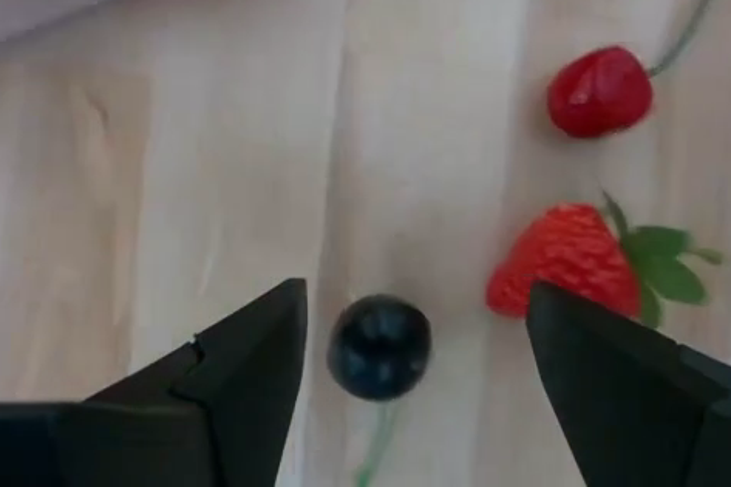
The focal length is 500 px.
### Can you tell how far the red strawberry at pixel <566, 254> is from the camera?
0.111 m

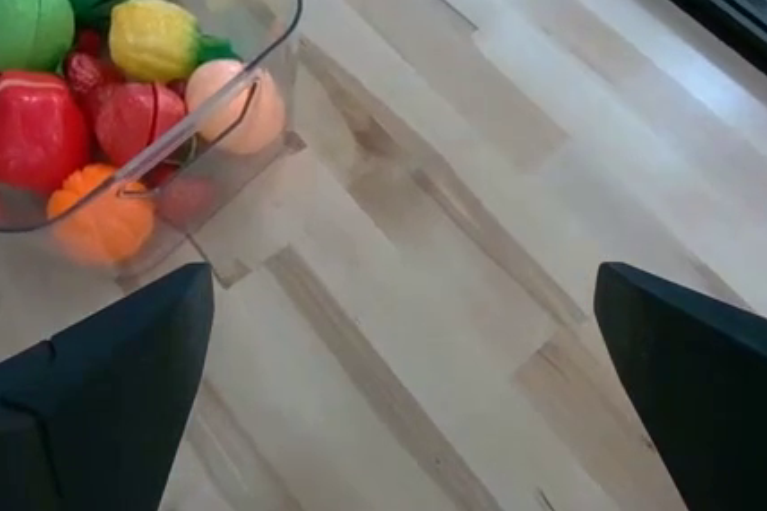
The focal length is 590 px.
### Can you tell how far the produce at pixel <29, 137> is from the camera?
0.291 m

